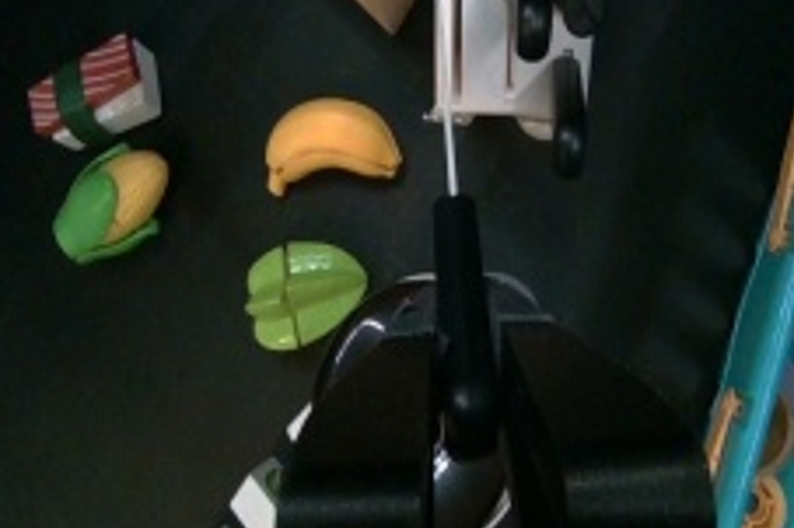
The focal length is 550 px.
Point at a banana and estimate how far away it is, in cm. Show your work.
Pixel: (316, 134)
Edges: (268, 151), (389, 132)
Size in pixels = √((389 - 268)² + (151 - 132)²) = 122 px
True size ≈ 7.9 cm
Depth = focal length × true size / size in pixels = 550 × 7.9 / 122 = 35.6 cm
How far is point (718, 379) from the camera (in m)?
0.324
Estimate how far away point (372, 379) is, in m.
0.095
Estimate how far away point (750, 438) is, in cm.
20.9
